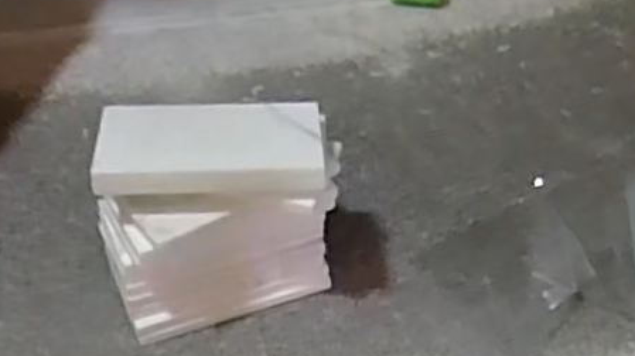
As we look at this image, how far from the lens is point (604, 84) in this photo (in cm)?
92.1

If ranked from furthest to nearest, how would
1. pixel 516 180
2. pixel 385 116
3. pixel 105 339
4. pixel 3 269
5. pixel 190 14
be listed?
pixel 190 14
pixel 385 116
pixel 516 180
pixel 3 269
pixel 105 339

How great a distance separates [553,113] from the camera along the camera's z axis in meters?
0.879

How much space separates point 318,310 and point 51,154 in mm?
310

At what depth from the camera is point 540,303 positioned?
665 mm

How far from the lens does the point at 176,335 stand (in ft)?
2.096

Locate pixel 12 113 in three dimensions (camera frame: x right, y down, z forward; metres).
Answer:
(-0.293, -0.061, 0.860)

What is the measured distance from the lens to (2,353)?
628 millimetres

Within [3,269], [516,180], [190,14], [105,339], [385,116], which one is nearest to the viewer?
[105,339]

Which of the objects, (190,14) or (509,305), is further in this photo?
(190,14)

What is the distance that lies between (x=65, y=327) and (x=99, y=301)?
0.031 meters

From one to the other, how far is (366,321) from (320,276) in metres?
0.055

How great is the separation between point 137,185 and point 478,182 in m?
0.336

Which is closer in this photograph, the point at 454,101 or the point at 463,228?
the point at 463,228

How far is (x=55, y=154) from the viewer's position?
810 mm

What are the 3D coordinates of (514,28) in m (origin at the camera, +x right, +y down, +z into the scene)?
(0.234, -0.178, 1.017)

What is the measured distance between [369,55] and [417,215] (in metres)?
0.270

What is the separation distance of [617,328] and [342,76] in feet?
1.347

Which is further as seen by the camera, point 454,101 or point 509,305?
point 454,101

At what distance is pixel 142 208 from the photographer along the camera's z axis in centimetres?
61.1

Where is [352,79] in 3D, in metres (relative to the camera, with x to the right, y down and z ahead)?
(0.038, -0.104, 0.918)

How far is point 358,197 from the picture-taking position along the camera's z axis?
76.7 centimetres

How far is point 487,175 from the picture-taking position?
796mm
